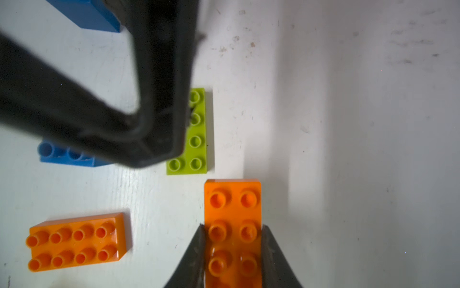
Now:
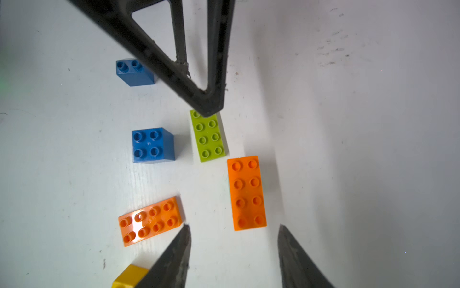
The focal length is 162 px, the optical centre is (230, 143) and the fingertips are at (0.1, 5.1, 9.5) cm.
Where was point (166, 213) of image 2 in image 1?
[99, 240]
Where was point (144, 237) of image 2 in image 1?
[60, 266]
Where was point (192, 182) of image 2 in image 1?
[151, 198]
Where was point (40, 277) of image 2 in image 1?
out of view
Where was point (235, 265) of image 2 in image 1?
out of view
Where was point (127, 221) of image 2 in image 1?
[38, 239]
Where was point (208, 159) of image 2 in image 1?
[179, 172]
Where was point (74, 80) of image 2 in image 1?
out of view
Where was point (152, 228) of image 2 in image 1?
[75, 257]
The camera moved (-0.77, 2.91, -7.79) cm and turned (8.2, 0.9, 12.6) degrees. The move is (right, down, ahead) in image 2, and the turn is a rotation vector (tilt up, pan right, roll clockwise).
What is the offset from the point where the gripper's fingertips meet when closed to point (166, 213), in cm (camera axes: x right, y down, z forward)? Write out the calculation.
Same point in image 1: (99, 240)
Lens distortion: small
Without the rotation = (99, 240) rotated by (-8.2, -0.9, -12.6) degrees = (109, 308)
Parallax in y = 308 − 213 = 95 px
Pixels from centre = 308 − 143 = 165 px
Depth = (focal length × move down − pixels from centre × move ahead) ÷ parallax = (162 × 2.91 − 165 × (-7.79)) ÷ 95 = (471.42 − (-1285.35)) ÷ 95 = 1756.77 ÷ 95 = 18.5 cm
Right of the camera ≈ -7.3 cm
Down from the camera ≈ 7.5 cm
Offset = (right, down, depth) − fingertips = (-7.3, 7.5, 18.5) − (0.1, 5.1, 9.5) = (-7.4, 2.4, 9.0) cm
Would closing now pinch that exact spot? no
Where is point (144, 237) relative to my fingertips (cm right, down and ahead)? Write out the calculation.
Same point in image 1: (60, 266)
Lens distortion: small
Without the rotation = (60, 266) rotated by (-8.2, -0.9, -12.6) degrees = (67, 353)
Parallax in y = 353 − 237 = 116 px
Pixels from centre = 353 − 143 = 210 px
Depth = (focal length × move down − pixels from centre × move ahead) ÷ parallax = (162 × 2.91 − 210 × (-7.79)) ÷ 116 = (471.42 − (-1635.9)) ÷ 116 = 2107.32 ÷ 116 = 18.2 cm
Right of the camera ≈ -9.7 cm
Down from the camera ≈ 9.9 cm
Offset = (right, down, depth) − fingertips = (-9.7, 9.9, 18.2) − (0.1, 5.1, 9.5) = (-9.8, 4.8, 8.7) cm
Would closing now pinch that exact spot? no
